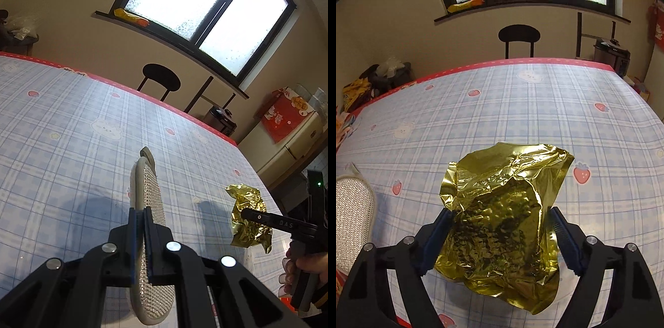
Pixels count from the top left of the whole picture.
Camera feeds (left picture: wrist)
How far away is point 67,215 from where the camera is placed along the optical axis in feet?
0.61

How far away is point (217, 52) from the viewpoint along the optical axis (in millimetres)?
1354

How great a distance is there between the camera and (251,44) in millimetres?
1318

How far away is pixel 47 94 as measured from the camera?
0.30 meters

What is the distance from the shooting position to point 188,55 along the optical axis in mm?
1186

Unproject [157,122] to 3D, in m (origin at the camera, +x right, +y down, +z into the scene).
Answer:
(-0.016, -0.114, 0.472)

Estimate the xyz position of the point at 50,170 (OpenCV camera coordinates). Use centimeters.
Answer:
(-15.6, 0.8, 20.9)

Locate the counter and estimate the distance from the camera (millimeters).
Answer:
[24, 130], 218 millimeters

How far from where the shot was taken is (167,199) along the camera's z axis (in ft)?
0.99

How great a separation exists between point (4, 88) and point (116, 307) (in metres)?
0.45

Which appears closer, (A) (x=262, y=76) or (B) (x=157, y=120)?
(B) (x=157, y=120)

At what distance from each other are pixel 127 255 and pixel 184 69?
1.47m

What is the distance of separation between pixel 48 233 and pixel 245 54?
1.99 meters

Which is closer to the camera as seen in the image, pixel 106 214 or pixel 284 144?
pixel 106 214

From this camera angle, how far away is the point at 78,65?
1005mm

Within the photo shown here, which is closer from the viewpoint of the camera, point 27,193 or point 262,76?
point 27,193

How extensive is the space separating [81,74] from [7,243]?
1.603 ft

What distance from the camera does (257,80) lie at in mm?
1502
